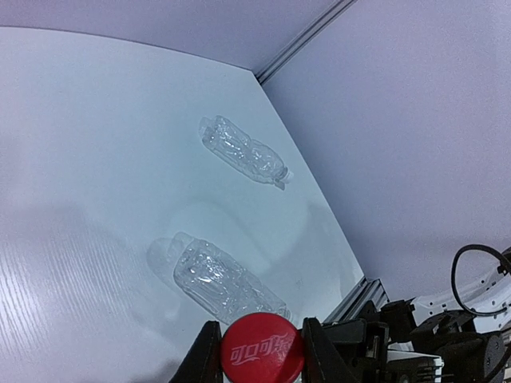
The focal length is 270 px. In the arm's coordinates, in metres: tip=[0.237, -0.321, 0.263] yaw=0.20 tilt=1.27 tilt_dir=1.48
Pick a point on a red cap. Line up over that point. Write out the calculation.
Red cap: at (261, 347)
Where the gripper would land: (250, 325)
Error right in the picture ≈ 0.000 m
Error up in the picture ≈ -0.010 m
Picture right, in the arm's axes = (cos(yaw), sin(yaw)) = (cos(0.20), sin(0.20)) = (0.980, 0.199)
Picture up, in the arm's axes = (-sin(yaw), cos(yaw)) = (-0.199, 0.980)
Move = error right · picture right + error up · picture up = 0.000 · (0.980, 0.199) + (-0.010) · (-0.199, 0.980) = (0.002, -0.010) m
Goal = tip + move = (0.237, -0.321) + (0.002, -0.010) = (0.239, -0.331) m
Length of the move = √(0.002² + (-0.010)²) = 0.010 m
Lined up to begin with (within 0.02 m)? 0.010 < 0.02, so yes
